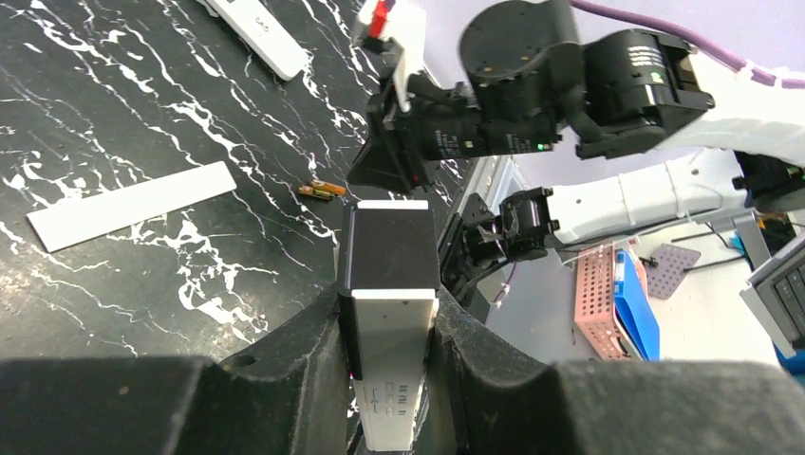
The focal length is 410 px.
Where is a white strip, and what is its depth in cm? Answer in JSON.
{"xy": [84, 218], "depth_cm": 29.3}
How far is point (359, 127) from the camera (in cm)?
53.7
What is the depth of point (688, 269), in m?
2.659
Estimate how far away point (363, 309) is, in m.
0.096
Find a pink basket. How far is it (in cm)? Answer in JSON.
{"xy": [593, 318], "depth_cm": 80.4}
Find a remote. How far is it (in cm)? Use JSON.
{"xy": [280, 46], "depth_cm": 45.0}
